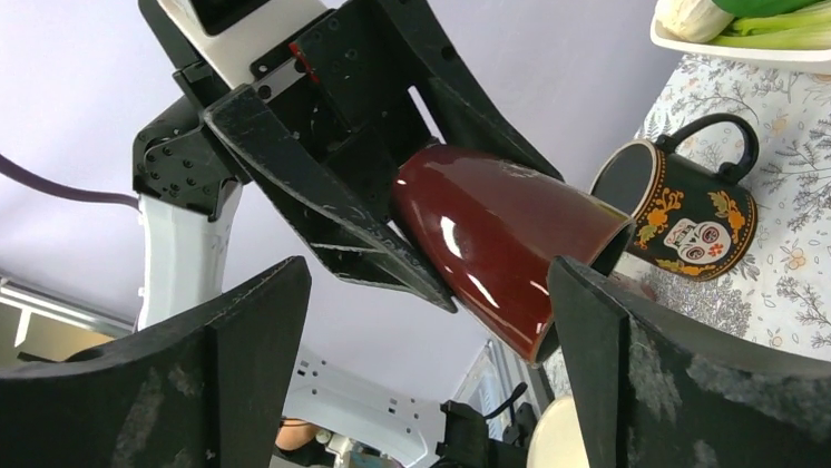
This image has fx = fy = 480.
A crop window is centered on the brown mug at (x=487, y=214). To re-center it on the dark mug at (x=687, y=203), which way should it slide, right or left?

right

To touch the dark mug at (x=687, y=203), would the camera have to travel farther than the brown mug at (x=487, y=214) is from it?

yes

If the robot was trying to centre the dark mug at (x=687, y=203), did its aim overshoot to the right?

no

